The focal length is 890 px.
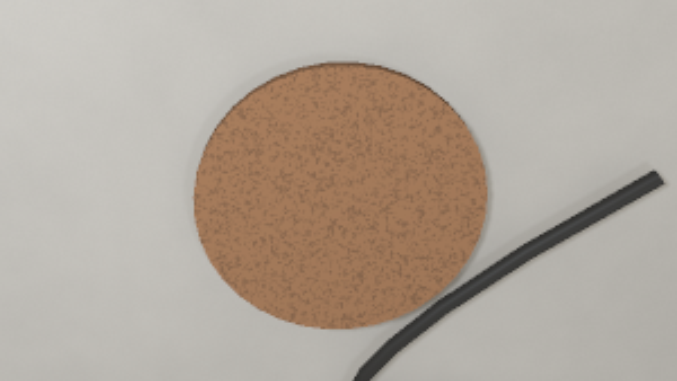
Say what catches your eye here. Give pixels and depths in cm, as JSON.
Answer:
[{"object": "coaster", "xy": [339, 195], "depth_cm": 27.2}]

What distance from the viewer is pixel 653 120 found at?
0.894ft

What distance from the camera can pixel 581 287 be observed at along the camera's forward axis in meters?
0.295

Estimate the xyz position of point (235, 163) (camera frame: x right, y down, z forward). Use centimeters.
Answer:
(-3.1, -0.8, 26.5)

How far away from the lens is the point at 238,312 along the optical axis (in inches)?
11.50

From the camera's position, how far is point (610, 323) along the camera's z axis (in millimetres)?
302

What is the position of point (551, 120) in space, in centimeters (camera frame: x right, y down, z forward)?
(6.2, -2.1, 27.0)

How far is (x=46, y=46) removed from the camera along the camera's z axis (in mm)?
251

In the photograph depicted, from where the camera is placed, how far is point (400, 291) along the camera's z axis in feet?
0.943

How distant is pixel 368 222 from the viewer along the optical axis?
0.276 m

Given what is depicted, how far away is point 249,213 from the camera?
0.273 m
